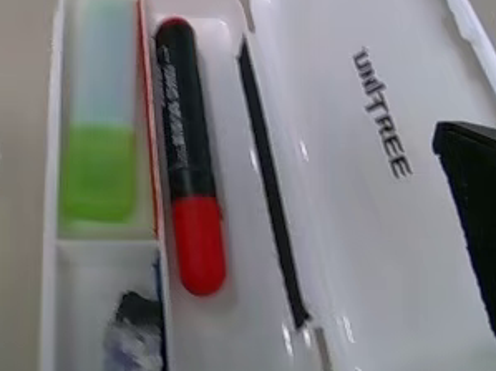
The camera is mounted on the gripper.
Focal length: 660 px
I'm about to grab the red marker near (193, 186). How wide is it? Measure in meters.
Looks like 0.017m.
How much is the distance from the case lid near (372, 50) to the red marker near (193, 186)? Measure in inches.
About 3.3in, straight-line.
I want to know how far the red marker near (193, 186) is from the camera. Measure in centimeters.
It's roughly 25.2cm from the lens.
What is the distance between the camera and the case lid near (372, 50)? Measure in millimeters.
It's roughly 233mm from the lens.
